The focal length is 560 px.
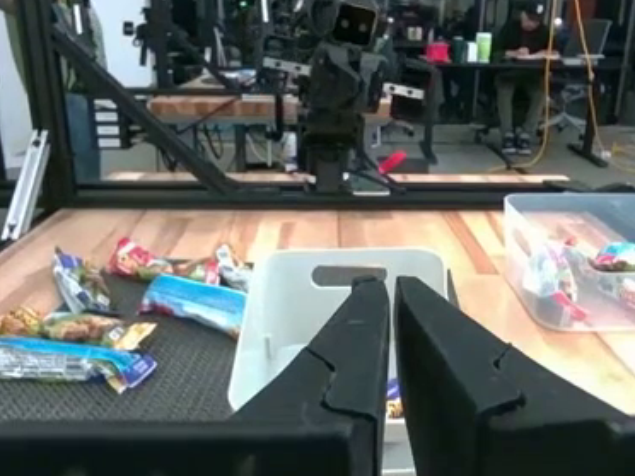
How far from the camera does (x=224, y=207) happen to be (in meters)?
0.768

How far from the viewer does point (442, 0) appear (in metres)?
3.706

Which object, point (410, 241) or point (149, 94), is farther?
point (149, 94)

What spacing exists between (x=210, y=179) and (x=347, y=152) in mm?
191

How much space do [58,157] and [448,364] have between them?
766mm

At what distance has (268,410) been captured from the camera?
2.41 inches

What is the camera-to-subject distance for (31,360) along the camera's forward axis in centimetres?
40.0

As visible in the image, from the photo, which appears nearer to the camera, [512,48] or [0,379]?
[0,379]

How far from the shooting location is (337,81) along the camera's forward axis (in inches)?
21.56

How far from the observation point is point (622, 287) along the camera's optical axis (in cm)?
44.4

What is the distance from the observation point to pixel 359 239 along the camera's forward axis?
2.159 feet

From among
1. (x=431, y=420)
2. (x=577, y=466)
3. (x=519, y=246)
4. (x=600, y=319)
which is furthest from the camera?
(x=519, y=246)

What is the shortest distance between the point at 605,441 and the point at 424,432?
1.91 inches

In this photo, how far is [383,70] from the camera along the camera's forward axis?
57.1 cm

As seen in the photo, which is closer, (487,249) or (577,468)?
(577,468)

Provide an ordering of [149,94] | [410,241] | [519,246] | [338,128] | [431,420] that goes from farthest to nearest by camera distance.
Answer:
1. [149,94]
2. [338,128]
3. [410,241]
4. [519,246]
5. [431,420]

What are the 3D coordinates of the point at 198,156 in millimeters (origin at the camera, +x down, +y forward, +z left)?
(-111, 760, 159)

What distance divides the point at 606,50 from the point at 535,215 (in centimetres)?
400.4

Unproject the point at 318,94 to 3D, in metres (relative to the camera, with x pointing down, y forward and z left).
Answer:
(-0.146, 0.562, -0.002)

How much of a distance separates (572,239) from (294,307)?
0.312 meters

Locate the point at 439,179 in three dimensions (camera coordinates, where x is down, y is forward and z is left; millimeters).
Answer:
(-93, 875, -195)

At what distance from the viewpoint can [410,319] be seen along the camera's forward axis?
0.089 metres

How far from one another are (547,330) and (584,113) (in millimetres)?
4143
